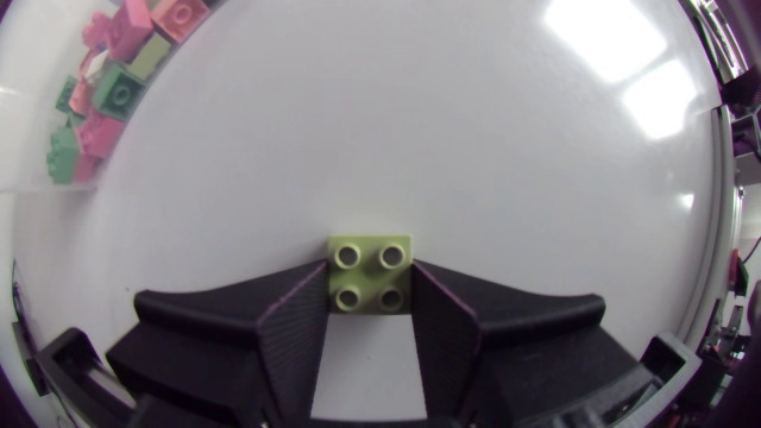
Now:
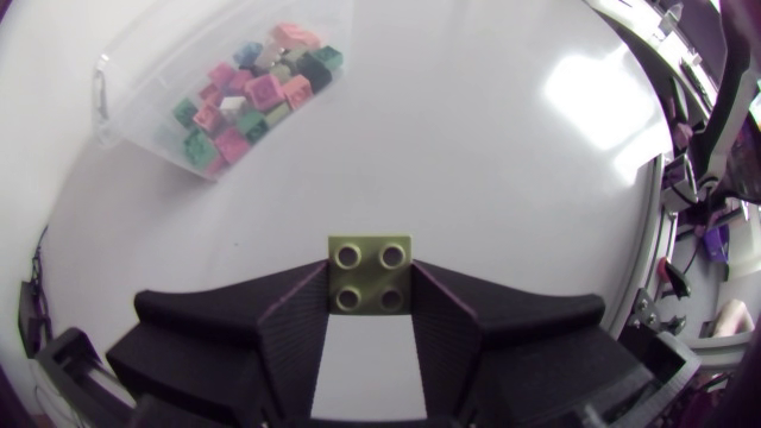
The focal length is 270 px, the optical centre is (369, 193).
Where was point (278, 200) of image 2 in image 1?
[157, 212]
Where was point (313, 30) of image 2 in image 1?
out of view
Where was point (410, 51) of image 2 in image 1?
out of view
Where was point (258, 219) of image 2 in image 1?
[139, 248]
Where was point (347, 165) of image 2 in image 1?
[261, 123]
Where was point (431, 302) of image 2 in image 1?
on the gripper
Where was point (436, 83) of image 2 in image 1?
out of view
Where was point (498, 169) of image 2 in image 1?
[573, 109]
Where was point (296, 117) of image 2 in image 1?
[184, 52]
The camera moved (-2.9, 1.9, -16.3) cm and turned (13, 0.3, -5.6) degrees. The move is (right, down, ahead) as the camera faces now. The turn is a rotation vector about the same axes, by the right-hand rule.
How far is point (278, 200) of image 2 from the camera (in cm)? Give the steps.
Same point in image 1: (157, 212)
Lens distortion: too large to triangulate
Depth ~ 28.1 cm
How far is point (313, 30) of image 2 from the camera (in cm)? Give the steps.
Same point in image 1: out of view, so can't triangulate
Depth ~ 22.5 cm
